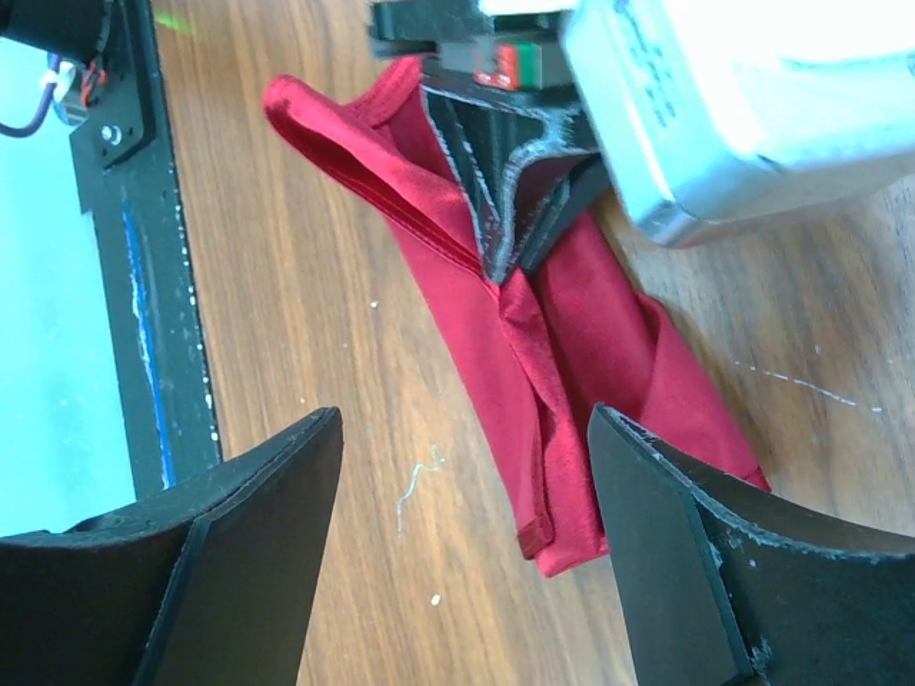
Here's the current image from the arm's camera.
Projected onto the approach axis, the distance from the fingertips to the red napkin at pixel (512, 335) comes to 55 millimeters.
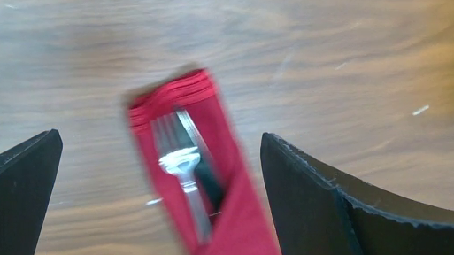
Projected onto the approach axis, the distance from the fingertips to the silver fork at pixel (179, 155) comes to 65 millimeters.
